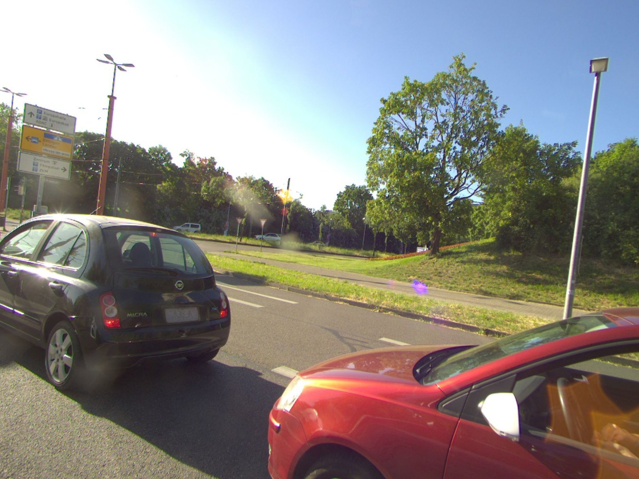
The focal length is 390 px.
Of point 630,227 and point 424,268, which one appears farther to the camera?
point 424,268

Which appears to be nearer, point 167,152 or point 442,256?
point 442,256

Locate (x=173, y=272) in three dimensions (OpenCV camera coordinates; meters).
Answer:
(-1.41, 0.31, 3.88)

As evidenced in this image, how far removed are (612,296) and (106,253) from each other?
17.1 m

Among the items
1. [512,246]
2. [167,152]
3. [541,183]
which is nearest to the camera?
[541,183]

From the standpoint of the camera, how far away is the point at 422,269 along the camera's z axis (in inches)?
868

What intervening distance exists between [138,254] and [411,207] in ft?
55.1

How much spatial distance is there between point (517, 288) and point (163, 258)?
1634 cm

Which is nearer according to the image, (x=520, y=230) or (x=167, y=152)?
(x=520, y=230)

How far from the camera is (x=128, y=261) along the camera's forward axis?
4.25 metres

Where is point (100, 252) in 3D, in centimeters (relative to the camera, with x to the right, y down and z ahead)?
(-200, 12, 371)

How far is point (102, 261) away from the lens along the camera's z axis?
361cm

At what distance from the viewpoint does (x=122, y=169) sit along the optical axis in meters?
63.5

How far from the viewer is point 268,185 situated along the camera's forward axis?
77012 mm

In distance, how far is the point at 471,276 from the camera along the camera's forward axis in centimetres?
1914

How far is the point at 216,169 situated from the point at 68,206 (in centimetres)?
2641

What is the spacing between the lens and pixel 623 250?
1684 centimetres

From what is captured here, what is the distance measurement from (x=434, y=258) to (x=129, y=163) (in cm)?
5731

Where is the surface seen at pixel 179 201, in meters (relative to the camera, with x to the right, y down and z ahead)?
(-26.37, -6.87, 75.72)

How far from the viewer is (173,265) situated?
13.1ft

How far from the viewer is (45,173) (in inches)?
821

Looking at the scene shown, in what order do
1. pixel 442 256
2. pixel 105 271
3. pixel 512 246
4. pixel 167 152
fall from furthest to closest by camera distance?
pixel 167 152 > pixel 442 256 > pixel 512 246 > pixel 105 271

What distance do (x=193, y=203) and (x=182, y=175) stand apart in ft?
17.1
